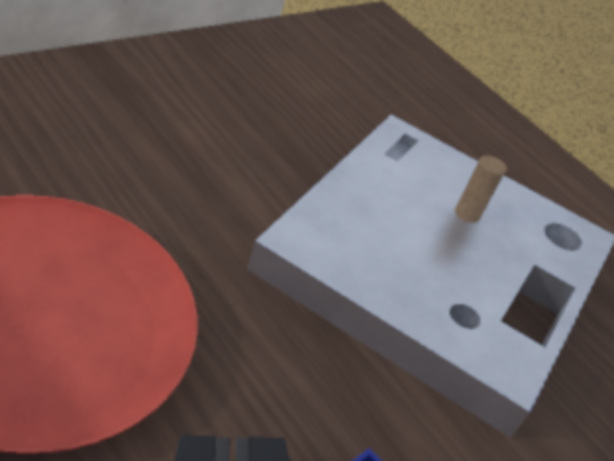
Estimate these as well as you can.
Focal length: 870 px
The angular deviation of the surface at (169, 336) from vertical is 62 degrees.
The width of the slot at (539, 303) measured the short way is 0.023 m.
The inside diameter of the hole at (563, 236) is 0.021 m.
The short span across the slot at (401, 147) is 0.009 m.
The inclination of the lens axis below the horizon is 40 degrees.
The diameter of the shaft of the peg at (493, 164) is 0.014 m.
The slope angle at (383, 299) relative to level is 0 degrees.
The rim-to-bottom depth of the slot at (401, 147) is 0.007 m.
